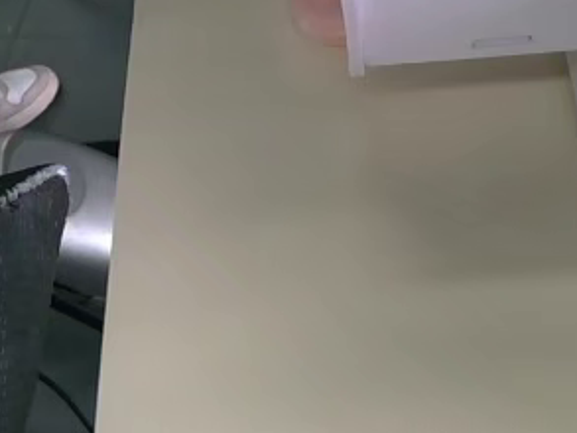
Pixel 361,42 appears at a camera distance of 0.260 m.
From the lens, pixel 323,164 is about 0.326 m away.
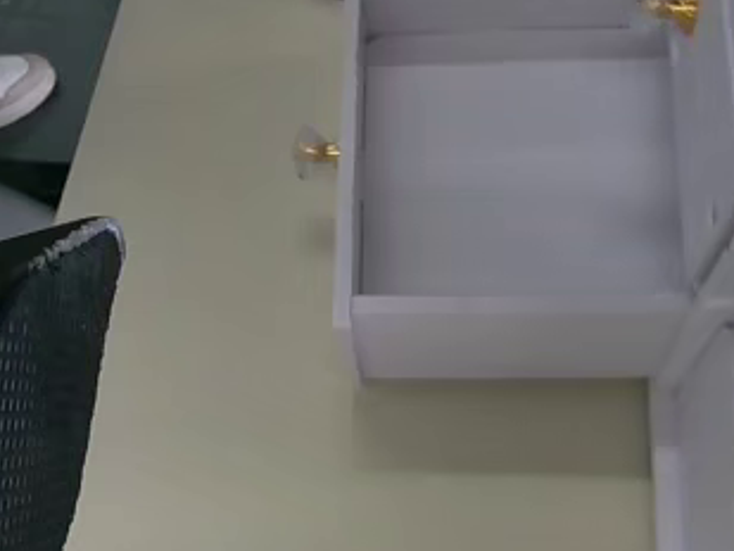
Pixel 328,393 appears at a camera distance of 0.305 m.
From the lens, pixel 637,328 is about 0.276 m away.
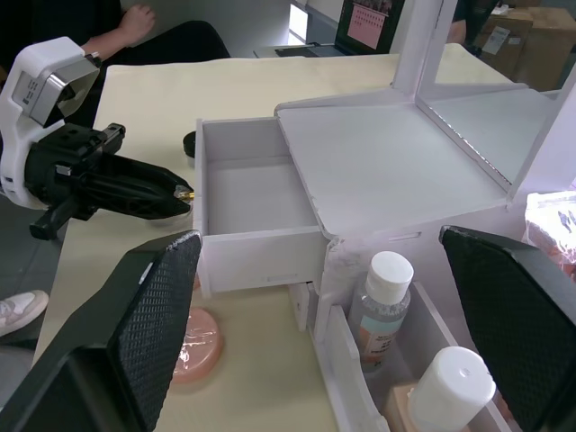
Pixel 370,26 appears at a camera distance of 1.028 m.
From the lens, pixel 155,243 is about 0.082 m away.
